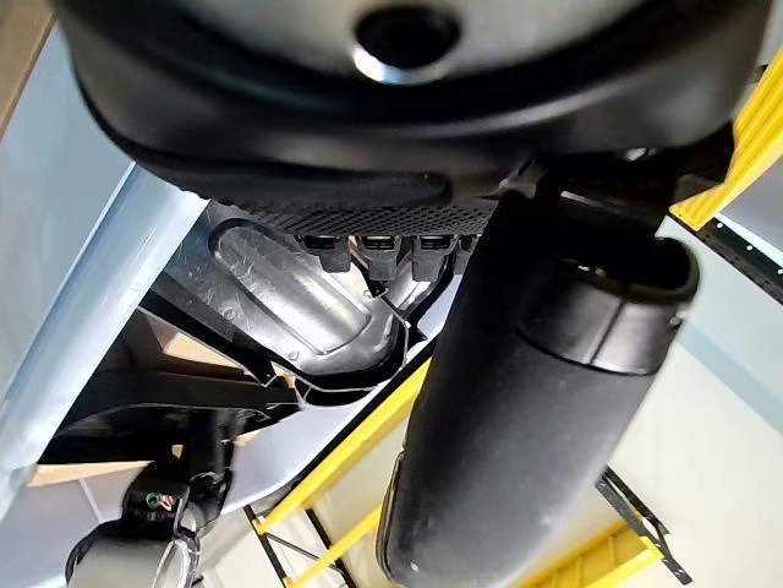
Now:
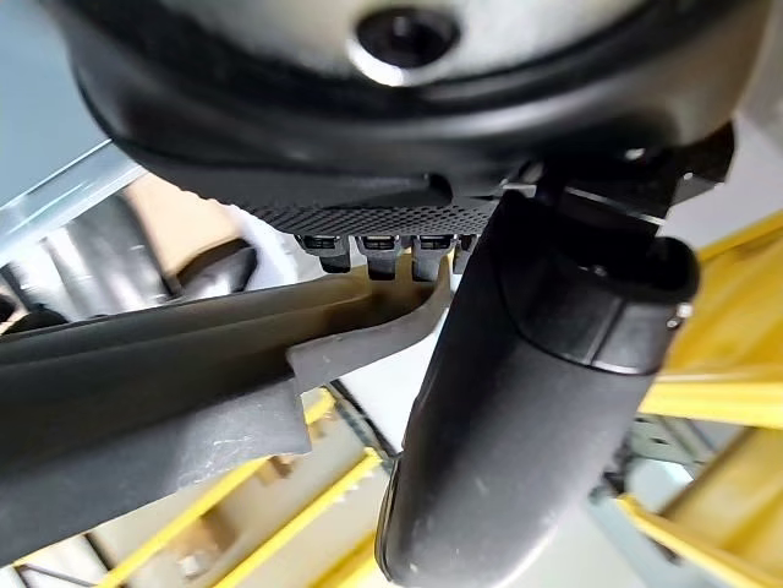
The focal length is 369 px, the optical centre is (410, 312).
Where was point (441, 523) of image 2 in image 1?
moved
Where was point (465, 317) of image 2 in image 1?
on the gripper
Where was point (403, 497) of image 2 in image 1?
on the gripper
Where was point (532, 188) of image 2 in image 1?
on the gripper
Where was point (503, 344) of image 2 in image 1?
on the gripper
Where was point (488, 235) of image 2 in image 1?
on the gripper
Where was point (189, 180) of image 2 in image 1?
on the gripper
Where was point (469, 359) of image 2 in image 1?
on the gripper
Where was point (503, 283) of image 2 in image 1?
on the gripper
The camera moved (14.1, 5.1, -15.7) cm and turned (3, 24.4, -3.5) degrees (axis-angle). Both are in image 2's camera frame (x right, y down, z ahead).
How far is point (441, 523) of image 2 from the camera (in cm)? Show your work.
In image 1: it moved, so can't triangulate
Estimated depth ~ 7.6 cm
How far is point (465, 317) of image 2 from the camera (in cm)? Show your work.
In image 1: it moves with the camera, so can't triangulate
Estimated depth ~ 6.8 cm
